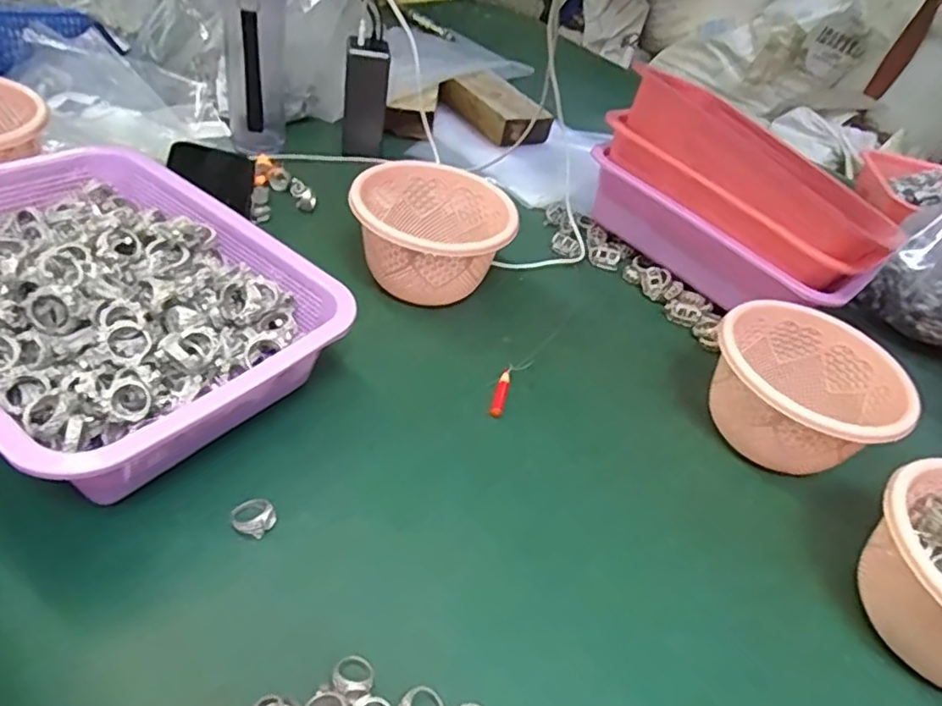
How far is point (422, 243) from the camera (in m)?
0.537
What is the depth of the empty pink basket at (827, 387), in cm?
50.8
